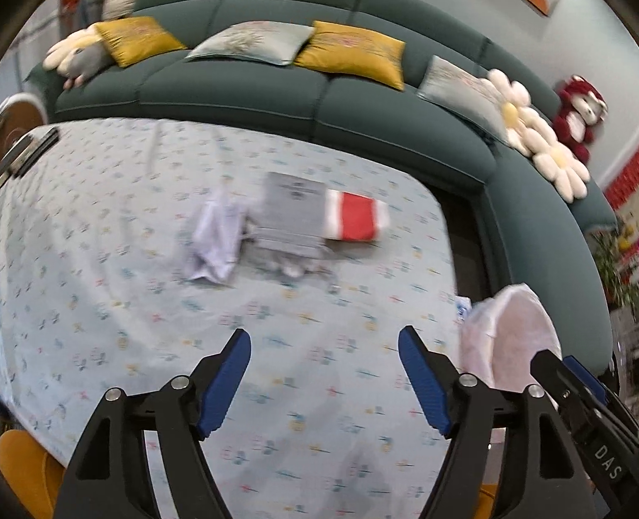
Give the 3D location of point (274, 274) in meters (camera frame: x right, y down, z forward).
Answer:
(-0.050, 0.016, 0.282)

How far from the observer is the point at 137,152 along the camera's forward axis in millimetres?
336

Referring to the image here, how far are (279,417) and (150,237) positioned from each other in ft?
0.831

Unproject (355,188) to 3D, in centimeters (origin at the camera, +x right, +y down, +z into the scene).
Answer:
(5.7, -11.1, 38.8)

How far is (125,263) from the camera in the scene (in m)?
0.242

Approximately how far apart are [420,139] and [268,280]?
0.743 meters

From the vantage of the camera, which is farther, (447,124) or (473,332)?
(447,124)

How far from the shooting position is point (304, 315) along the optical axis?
0.868 ft

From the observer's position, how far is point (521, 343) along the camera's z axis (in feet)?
1.204

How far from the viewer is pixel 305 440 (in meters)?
0.196

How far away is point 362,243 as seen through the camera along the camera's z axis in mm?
332

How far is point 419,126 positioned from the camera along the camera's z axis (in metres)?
0.731

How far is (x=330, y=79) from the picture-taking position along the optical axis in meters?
0.791

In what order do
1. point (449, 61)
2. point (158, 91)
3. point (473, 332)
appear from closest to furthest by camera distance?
point (473, 332)
point (158, 91)
point (449, 61)

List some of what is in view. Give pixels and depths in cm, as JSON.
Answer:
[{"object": "red-and-white packet", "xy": [355, 217], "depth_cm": 30.9}, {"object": "patterned tablecloth", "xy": [281, 345], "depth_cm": 24.2}, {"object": "crumpled white wrapper", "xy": [216, 237], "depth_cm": 25.9}, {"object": "grey flat pouch", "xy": [293, 213], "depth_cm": 27.6}]

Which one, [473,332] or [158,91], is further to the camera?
[158,91]

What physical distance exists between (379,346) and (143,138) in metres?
0.519

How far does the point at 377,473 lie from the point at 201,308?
252mm
